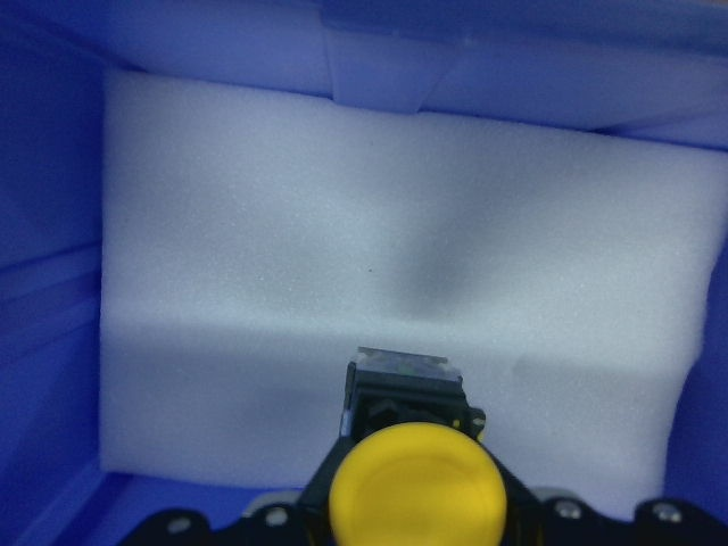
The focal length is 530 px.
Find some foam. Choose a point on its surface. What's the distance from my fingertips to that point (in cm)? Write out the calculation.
Where the fingertips would meet: pixel (406, 467), depth ~ 16.0 cm
Foam: pixel (287, 232), depth ~ 22.4 cm
Forward = object depth - fingertip depth = 22.4 - 16.0 = 6.4 cm
Right of the fingertips ~ -4.6 cm
Down from the fingertips ~ -7.6 cm
Straight-line distance = sqrt(forward**2 + right**2 + down**2) = sqrt(6.4**2 + (-4.6)**2 + (-7.6)**2) = 10.9 cm
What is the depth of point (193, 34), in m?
0.140
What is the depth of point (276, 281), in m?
0.227
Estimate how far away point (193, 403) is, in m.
0.235
